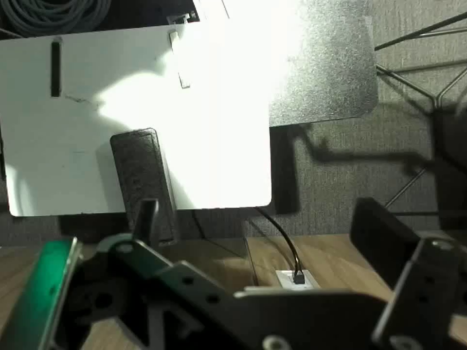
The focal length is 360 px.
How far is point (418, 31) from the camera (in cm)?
118.6
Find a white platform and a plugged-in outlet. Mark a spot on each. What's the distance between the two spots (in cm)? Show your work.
White platform: pixel (125, 95), depth ≈ 38.6 cm
Plugged-in outlet: pixel (285, 275), depth ≈ 89.8 cm
Gap across the image ≈ 45.6 cm
Depth gap = 89.8 − 38.6 = 51.2 cm
Distance = √(gap across the image² + depth gap²) = √(45.6² + 51.2²) = 68.6 cm
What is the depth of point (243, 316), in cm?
7.6
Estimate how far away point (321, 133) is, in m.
1.27
